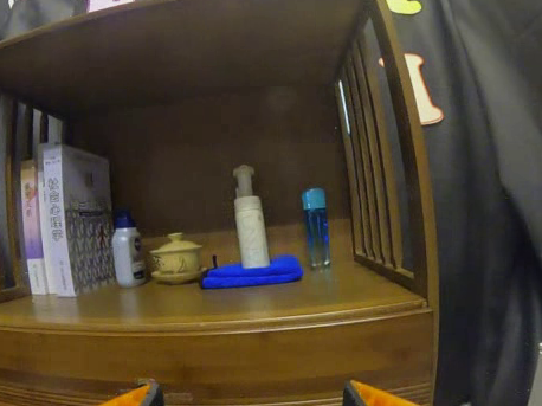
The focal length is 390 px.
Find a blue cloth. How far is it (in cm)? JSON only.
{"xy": [232, 276], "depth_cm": 52.1}
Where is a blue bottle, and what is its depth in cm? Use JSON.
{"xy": [316, 223], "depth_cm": 58.8}
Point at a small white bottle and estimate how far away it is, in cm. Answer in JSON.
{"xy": [247, 205], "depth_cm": 60.7}
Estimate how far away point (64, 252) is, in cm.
50.0
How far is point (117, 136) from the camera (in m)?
0.700
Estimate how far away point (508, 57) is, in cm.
88.6
